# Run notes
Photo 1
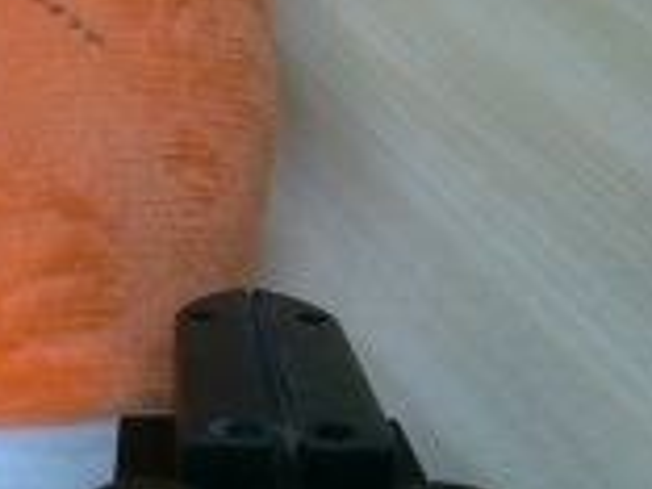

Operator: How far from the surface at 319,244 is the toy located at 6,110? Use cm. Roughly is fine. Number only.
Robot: 6
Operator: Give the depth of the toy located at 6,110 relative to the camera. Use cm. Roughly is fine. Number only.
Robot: 10
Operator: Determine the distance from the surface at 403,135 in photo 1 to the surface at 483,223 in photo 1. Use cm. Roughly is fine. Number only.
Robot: 2
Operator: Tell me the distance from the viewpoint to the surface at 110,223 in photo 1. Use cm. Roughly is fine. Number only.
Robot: 10
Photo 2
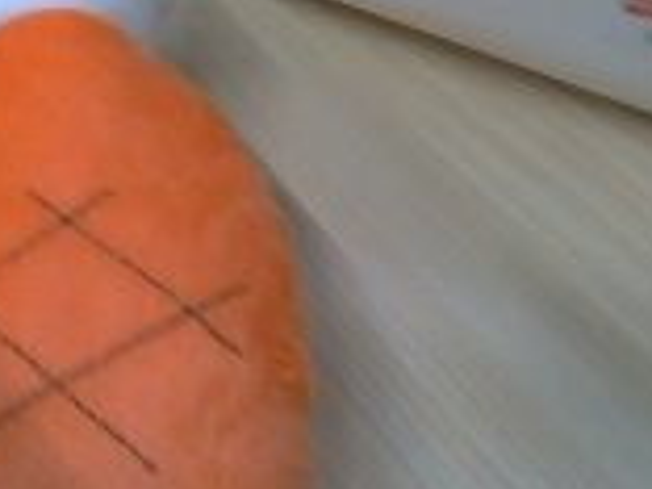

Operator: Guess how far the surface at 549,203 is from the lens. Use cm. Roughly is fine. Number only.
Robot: 19
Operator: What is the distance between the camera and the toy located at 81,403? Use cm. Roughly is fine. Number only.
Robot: 12
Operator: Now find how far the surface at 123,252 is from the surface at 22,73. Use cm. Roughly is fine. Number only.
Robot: 4
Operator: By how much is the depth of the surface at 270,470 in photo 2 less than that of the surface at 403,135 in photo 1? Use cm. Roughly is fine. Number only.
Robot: 3
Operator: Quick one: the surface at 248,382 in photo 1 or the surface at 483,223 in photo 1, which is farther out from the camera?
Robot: surface at 483,223 in photo 1
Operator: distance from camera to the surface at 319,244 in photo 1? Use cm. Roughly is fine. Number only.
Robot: 14
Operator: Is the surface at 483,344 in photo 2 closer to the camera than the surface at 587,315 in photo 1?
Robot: no
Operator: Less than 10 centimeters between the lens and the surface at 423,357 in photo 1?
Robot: no
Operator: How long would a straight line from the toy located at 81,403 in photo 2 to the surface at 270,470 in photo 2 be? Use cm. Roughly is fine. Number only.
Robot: 3
